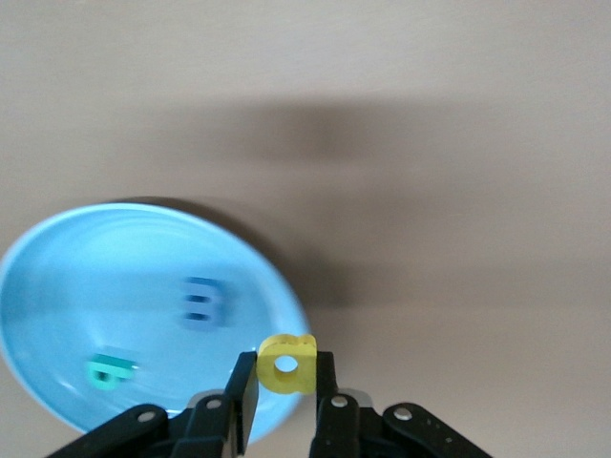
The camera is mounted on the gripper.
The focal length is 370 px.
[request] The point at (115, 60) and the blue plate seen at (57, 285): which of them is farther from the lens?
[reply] the blue plate seen at (57, 285)
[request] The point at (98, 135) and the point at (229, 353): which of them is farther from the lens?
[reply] the point at (229, 353)
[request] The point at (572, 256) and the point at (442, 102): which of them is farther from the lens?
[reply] the point at (572, 256)
